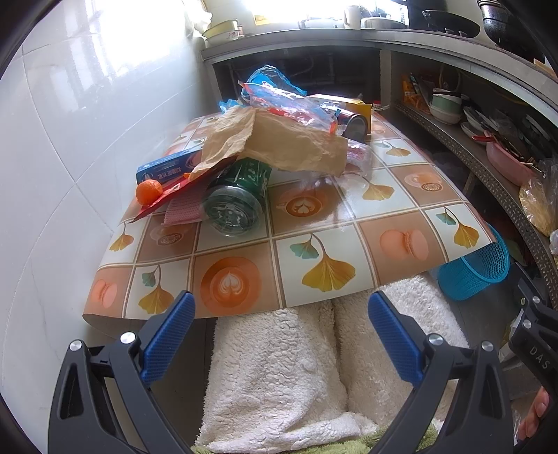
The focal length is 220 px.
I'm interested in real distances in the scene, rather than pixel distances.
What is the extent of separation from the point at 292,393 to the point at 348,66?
1.682m

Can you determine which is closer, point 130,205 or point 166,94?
point 130,205

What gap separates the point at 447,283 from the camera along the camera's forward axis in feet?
1.753

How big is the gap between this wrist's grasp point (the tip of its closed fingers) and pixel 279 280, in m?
0.078

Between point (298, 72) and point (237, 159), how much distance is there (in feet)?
4.637

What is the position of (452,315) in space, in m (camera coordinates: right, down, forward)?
(0.185, 0.085, 0.160)

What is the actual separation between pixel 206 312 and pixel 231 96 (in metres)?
1.506

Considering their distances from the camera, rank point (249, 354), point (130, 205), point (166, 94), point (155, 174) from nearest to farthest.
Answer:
point (249, 354), point (155, 174), point (130, 205), point (166, 94)

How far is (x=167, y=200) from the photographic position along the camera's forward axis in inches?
7.77

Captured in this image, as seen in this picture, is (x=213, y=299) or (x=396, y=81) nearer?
(x=213, y=299)

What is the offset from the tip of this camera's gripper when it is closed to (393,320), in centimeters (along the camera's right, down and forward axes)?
(5.1, 0.2, -5.1)

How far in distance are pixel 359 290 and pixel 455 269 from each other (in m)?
0.529

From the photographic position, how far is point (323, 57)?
104.7 cm

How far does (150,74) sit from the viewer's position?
0.426 m

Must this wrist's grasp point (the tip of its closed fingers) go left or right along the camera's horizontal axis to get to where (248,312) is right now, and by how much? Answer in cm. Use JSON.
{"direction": "left", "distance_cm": 2.9}

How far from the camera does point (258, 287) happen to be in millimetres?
206

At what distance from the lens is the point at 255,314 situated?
195 millimetres

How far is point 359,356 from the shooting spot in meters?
0.186

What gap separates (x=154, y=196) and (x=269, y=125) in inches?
7.14

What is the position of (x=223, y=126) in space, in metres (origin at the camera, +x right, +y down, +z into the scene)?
(-0.074, -0.147, 0.254)

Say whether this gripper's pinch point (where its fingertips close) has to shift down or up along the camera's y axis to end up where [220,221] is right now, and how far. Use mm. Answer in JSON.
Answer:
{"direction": "up", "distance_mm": 51}

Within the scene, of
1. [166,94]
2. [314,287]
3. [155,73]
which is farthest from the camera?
[166,94]

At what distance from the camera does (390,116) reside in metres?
0.939

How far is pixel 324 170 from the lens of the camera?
0.248 metres

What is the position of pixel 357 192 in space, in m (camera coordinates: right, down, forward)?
(0.104, -0.058, 0.267)

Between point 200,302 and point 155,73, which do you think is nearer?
point 200,302

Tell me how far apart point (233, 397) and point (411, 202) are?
0.299 meters
